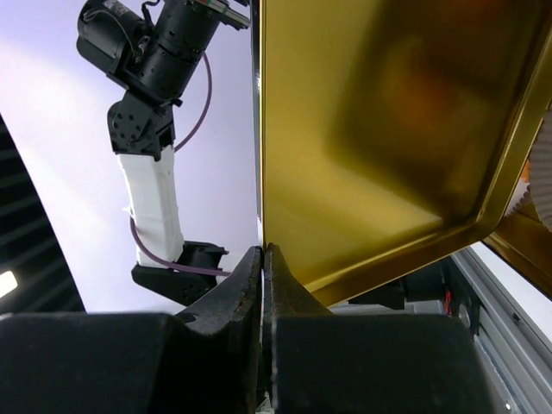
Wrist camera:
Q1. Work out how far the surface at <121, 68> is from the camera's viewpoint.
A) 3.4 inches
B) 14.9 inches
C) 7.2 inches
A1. B

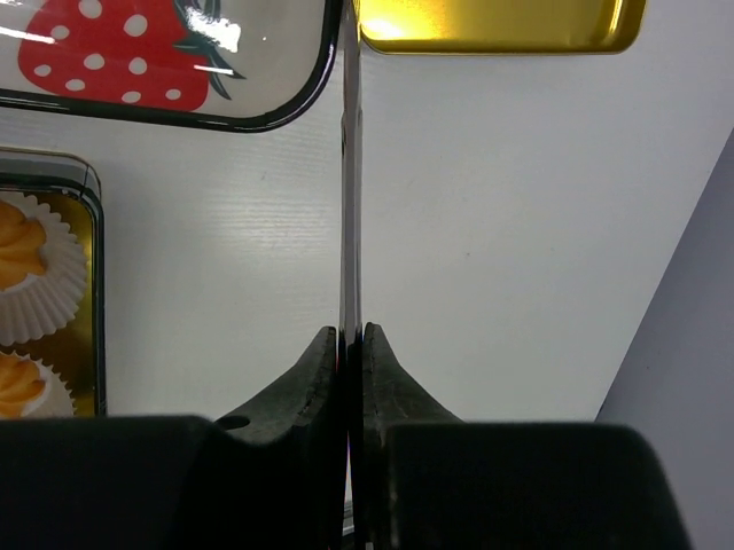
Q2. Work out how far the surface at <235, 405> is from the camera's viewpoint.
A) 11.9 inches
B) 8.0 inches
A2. A

